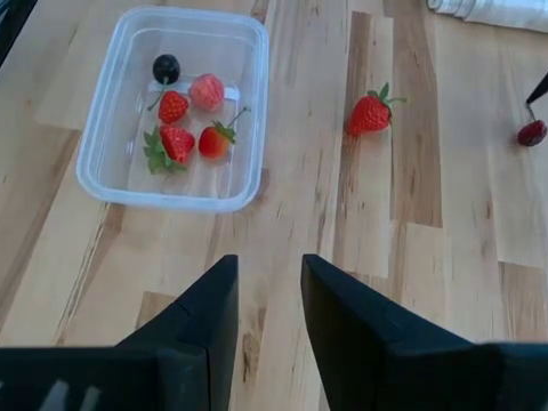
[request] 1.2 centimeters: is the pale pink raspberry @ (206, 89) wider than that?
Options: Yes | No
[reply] Yes
